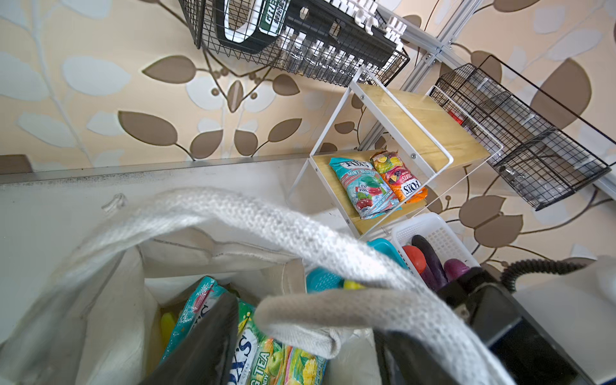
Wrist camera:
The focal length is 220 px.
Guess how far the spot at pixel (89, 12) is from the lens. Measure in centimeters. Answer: 29.6 centimeters
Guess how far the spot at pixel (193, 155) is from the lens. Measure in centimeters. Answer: 55.9 centimeters
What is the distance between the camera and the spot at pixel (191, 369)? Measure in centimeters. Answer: 6.2 centimeters
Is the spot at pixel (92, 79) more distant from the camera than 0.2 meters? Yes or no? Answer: yes
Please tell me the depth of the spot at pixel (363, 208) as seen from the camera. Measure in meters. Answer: 0.423 meters
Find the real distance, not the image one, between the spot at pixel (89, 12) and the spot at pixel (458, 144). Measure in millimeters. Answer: 618 millimeters
